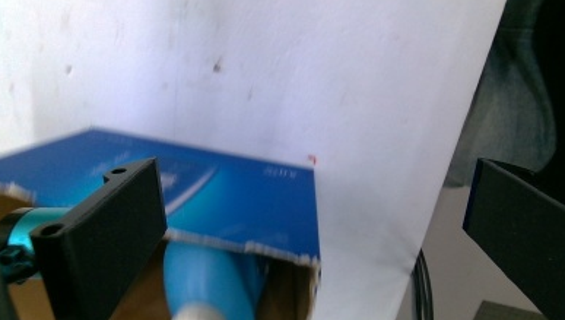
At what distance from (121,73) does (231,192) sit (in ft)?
0.589

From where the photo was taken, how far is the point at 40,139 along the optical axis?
0.351m

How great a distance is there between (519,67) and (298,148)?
0.295 meters

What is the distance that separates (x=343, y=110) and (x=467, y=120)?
0.587 feet

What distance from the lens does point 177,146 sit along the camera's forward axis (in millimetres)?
337

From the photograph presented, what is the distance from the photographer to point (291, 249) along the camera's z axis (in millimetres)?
197

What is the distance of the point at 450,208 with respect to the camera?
1.066 meters

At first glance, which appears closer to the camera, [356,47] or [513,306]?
[356,47]

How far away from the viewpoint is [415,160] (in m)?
0.339

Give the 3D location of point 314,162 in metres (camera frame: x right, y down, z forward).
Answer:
(0.035, 0.003, 0.345)

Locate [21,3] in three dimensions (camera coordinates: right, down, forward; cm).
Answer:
(-25.1, -15.0, 30.8)

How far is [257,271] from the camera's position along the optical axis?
223mm

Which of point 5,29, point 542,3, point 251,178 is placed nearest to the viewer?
point 251,178

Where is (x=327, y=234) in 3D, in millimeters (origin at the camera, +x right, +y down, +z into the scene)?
(53, 88, 372)

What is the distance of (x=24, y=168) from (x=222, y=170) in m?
0.149

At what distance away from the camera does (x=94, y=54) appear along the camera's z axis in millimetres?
320

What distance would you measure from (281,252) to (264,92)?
182mm

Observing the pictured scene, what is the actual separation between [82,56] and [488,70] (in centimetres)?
46.9

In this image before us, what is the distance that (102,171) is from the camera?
0.250m

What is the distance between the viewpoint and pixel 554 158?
0.383 metres

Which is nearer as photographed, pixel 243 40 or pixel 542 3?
pixel 243 40

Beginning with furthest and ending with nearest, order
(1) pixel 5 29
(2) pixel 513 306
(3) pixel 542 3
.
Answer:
(2) pixel 513 306, (3) pixel 542 3, (1) pixel 5 29
